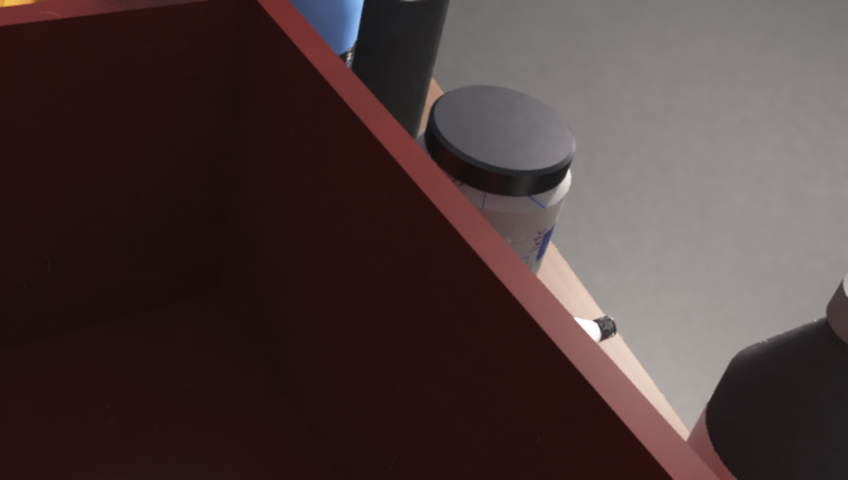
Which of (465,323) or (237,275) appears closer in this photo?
(465,323)

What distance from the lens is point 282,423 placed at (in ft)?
1.648

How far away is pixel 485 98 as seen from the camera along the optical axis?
0.516 meters

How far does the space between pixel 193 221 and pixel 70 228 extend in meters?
0.058

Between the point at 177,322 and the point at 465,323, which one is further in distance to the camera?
the point at 177,322

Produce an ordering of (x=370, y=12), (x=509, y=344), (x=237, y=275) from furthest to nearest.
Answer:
(x=370, y=12) → (x=237, y=275) → (x=509, y=344)

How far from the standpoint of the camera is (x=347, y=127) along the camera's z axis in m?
0.409

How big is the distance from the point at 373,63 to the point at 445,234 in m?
0.255

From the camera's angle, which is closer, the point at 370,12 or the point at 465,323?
the point at 465,323

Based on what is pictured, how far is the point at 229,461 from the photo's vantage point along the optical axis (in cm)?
48.1

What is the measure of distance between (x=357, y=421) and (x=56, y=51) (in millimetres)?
186

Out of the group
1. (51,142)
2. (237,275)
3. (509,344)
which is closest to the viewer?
(509,344)

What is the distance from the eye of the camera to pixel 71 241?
483mm

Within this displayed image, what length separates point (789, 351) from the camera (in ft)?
1.242

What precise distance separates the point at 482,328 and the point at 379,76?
0.276 metres

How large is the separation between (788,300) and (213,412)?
1.644 metres

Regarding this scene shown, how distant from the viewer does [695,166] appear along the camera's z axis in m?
2.233

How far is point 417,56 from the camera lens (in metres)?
0.609

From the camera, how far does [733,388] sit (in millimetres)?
390

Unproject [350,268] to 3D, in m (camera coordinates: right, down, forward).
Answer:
(-0.028, 0.011, 0.433)

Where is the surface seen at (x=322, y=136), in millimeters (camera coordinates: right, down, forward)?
(-39, -40, 427)

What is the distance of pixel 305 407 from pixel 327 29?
0.169 m

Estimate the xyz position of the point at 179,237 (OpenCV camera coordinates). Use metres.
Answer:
(-0.113, -0.001, 0.517)
